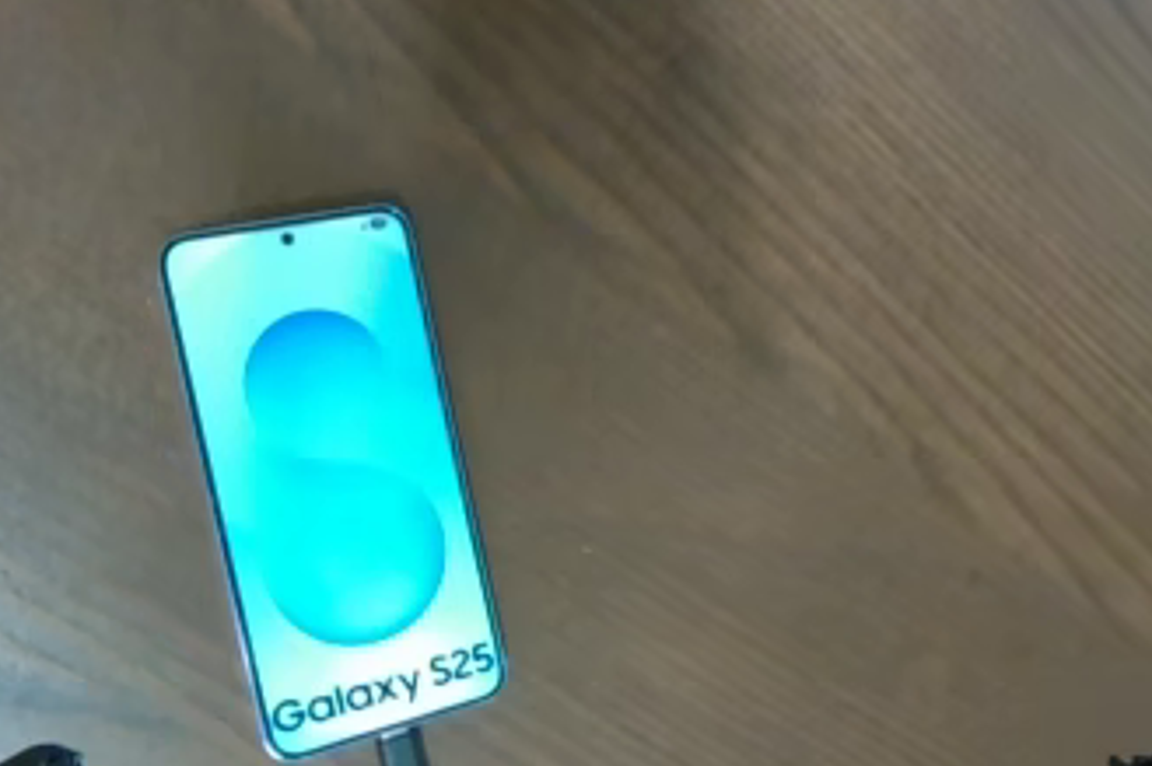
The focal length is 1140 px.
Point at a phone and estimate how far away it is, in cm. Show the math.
Pixel: (292, 292)
Edges: (278, 221), (391, 730)
Span in pixels = sqrt((391 - 278)**2 + (730 - 221)**2) = 521 px
Real span ~ 14.4 cm
Distance from the camera = focal length * real span / span in pixels = 1140 * 14.4 / 521 = 31.5 cm
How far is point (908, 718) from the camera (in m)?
0.401
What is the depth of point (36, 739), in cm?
28.9
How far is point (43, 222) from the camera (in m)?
0.294
